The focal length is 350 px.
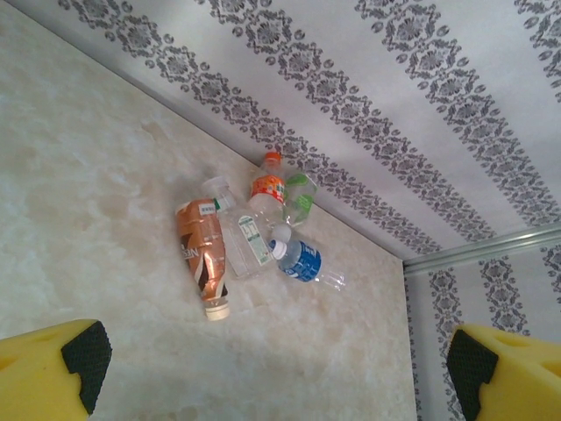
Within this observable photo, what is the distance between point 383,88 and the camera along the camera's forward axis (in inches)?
20.05

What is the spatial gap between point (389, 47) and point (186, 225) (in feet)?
1.176

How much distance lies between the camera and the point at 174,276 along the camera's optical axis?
0.469m

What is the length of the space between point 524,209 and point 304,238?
486 mm

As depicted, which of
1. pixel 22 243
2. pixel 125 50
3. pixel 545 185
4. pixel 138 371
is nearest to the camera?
pixel 22 243

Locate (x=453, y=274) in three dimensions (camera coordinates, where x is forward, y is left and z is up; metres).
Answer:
(0.913, -0.477, -0.161)

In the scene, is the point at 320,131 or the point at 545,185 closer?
the point at 320,131

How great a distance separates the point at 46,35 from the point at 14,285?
1.079 feet

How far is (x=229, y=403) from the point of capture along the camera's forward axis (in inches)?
18.23

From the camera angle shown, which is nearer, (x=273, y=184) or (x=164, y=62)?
(x=164, y=62)

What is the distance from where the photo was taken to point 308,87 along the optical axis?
518 mm

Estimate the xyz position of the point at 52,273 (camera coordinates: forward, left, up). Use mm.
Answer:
(370, 241, -65)

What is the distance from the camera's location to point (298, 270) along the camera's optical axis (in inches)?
22.92

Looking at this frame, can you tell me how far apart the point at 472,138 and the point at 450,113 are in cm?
7.6

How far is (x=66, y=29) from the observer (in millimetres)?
465

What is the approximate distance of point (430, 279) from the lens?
95.4 cm

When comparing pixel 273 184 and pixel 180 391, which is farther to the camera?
pixel 273 184

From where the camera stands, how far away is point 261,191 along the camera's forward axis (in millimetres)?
577

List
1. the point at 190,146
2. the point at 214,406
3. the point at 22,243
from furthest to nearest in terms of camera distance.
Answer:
the point at 190,146 → the point at 214,406 → the point at 22,243

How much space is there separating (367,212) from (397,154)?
0.666 feet

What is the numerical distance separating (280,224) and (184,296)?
209 mm

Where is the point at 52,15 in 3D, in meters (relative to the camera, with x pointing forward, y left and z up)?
(0.450, 0.294, 0.261)

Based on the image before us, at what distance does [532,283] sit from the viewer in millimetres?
775
